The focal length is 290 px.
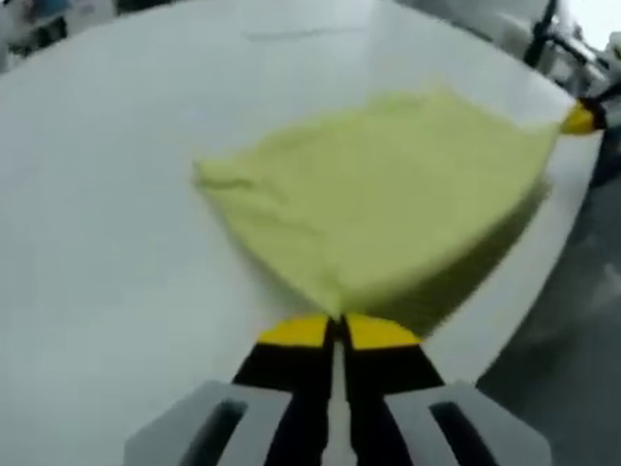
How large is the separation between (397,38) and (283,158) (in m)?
0.51

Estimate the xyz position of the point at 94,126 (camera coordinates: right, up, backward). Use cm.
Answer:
(-28.3, 12.2, -28.8)

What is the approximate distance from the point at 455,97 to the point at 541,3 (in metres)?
4.72

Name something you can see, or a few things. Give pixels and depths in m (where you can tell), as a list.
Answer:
- white table [60, 212]
- yellow garment [386, 199]: 0.239 m

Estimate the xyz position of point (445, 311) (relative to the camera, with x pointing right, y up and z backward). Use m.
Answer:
(0.095, -0.059, -0.191)

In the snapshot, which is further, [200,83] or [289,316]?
[200,83]

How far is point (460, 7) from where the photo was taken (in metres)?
3.31

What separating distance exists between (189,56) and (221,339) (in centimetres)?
46.0

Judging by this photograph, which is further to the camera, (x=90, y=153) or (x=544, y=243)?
(x=90, y=153)

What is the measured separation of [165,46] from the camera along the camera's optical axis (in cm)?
44.2

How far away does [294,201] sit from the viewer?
232 mm

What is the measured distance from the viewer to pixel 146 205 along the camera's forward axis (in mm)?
228

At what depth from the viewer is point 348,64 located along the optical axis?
0.42 m

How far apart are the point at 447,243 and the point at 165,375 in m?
0.23

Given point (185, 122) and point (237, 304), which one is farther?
point (185, 122)

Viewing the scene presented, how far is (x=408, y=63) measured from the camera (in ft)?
1.48

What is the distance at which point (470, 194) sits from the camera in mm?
251

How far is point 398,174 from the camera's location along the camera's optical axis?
260 millimetres
